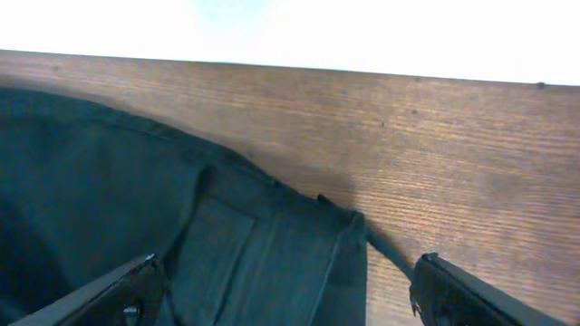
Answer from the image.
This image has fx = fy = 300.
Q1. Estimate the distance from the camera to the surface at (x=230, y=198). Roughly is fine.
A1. The depth is 19 centimetres.

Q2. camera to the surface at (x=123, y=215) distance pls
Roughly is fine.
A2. Depth: 21 centimetres.

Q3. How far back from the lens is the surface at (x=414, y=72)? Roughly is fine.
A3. Around 19 centimetres.

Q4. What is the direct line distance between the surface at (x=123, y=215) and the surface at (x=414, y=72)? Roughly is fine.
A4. Looks like 22 centimetres.

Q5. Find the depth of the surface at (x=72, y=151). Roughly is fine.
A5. Maybe 23 centimetres.

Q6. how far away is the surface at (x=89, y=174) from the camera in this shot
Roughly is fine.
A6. Roughly 22 centimetres from the viewpoint.

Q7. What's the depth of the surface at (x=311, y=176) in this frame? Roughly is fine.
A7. Maybe 19 centimetres.

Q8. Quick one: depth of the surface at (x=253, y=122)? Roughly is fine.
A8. The camera is 21 centimetres from the surface at (x=253, y=122).

